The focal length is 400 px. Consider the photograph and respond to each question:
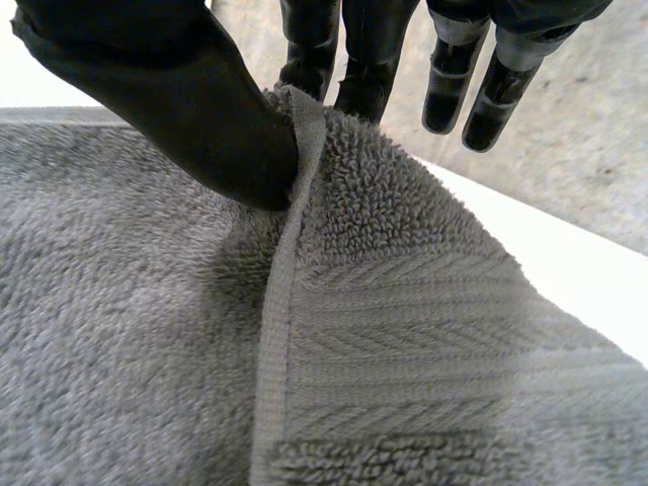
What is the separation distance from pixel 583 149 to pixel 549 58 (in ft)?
0.41

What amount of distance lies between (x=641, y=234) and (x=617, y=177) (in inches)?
2.98

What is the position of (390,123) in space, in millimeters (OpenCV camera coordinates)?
(115, -191, 654)

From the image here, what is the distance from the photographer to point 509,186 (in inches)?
22.23

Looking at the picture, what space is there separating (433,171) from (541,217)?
0.518 feet

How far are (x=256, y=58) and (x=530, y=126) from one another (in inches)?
20.94

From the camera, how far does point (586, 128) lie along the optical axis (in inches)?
19.56

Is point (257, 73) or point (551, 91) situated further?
point (257, 73)

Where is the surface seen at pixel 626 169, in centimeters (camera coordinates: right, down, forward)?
(37.3, -8.6, 48.2)

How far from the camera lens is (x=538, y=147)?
0.53 meters

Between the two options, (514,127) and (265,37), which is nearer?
(514,127)

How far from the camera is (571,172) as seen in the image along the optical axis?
51.7 centimetres

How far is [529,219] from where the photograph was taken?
511 mm

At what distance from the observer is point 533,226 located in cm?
49.7

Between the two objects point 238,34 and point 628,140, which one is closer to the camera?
point 628,140

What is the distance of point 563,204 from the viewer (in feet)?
1.74

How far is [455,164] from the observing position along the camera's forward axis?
1.984 feet

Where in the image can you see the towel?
[405, 345]
